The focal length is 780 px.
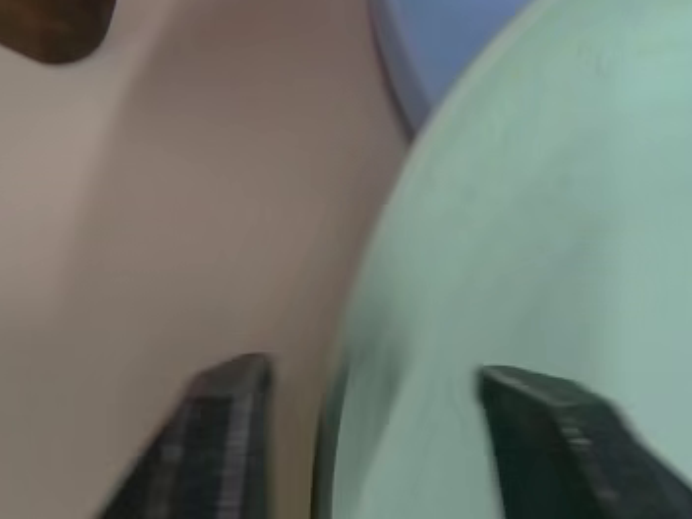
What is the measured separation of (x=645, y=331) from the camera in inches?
5.55

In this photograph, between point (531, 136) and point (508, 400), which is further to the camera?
point (531, 136)

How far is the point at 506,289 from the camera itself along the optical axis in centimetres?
12.6

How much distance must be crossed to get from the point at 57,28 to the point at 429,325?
92mm

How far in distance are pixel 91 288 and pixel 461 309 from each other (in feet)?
0.219

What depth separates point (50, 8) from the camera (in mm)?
145

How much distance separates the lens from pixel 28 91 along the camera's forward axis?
0.151m

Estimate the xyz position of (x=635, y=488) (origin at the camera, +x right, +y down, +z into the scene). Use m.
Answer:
(0.026, 0.021, 0.070)

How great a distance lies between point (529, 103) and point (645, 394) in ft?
0.183

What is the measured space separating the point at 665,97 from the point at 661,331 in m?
0.042

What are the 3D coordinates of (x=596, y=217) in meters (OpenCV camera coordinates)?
(0.043, -0.007, 0.137)

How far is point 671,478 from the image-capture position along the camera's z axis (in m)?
0.072

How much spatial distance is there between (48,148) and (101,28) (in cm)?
2.6

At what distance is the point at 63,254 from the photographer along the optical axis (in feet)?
0.458

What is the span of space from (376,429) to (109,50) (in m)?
0.103

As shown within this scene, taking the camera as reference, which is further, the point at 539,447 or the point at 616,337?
the point at 616,337

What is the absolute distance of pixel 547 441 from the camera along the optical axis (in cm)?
7.9

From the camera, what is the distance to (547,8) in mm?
120

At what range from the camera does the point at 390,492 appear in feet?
0.349

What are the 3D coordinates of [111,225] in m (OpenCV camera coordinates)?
(-0.045, -0.006, 0.146)

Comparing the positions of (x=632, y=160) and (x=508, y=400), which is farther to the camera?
(x=632, y=160)
